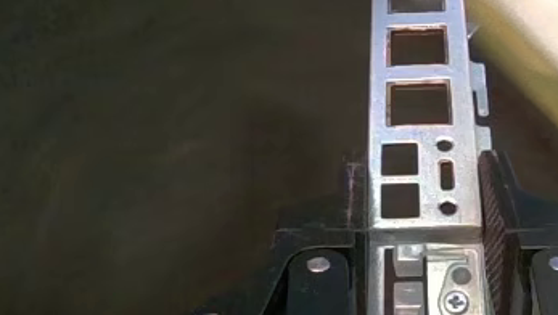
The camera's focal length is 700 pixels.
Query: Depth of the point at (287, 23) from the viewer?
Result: 0.423 meters
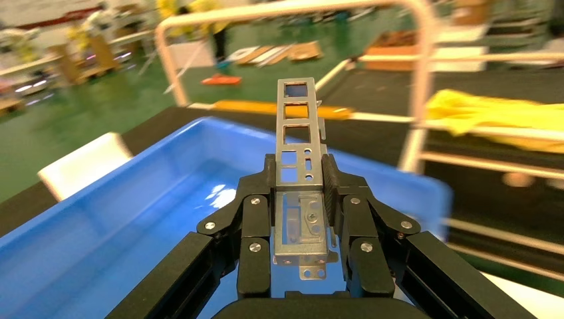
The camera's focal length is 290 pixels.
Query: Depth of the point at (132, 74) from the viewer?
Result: 4.425 meters
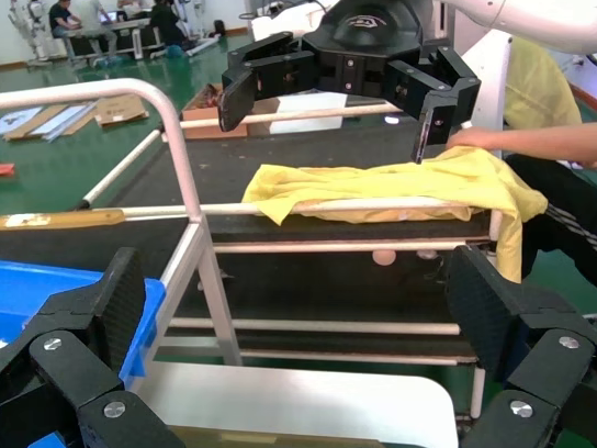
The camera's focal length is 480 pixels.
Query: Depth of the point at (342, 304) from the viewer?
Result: 1.451 meters
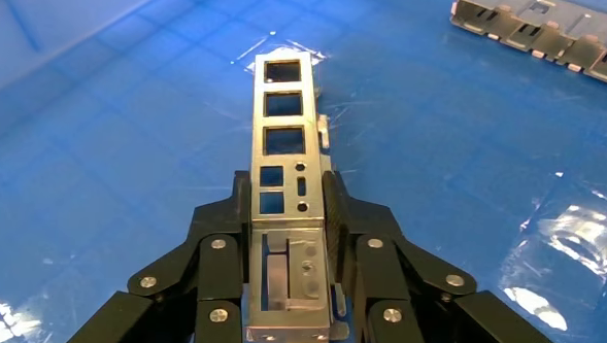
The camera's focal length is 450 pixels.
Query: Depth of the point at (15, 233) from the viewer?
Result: 0.184 meters
